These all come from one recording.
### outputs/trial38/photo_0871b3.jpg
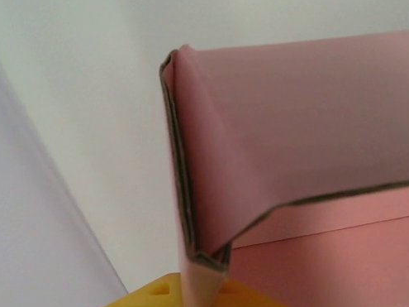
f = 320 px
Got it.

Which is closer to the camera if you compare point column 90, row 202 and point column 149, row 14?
Point column 149, row 14
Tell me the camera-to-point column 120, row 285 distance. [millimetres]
556 millimetres
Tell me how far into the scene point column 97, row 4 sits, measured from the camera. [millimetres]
308 millimetres
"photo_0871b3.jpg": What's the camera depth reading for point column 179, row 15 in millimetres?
272 millimetres
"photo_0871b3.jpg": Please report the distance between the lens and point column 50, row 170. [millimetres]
496 millimetres
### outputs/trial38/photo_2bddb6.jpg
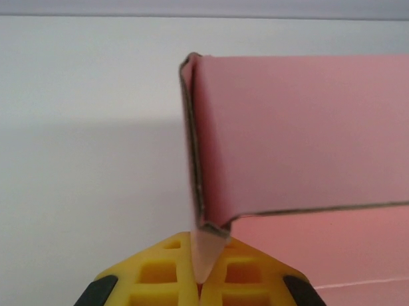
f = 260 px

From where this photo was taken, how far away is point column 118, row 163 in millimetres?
281 millimetres
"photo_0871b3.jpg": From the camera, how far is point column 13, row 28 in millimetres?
386 millimetres
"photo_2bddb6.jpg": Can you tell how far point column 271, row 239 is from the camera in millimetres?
101 millimetres
